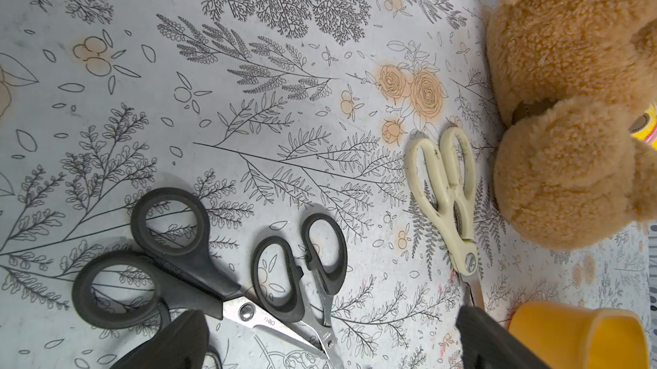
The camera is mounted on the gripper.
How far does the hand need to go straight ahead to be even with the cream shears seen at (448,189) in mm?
137 mm
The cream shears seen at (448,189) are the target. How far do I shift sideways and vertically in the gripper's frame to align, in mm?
right: 103 mm, down: 34 mm
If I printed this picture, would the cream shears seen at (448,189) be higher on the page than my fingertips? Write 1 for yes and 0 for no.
1
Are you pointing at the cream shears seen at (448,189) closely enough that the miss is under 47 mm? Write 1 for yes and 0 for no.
0
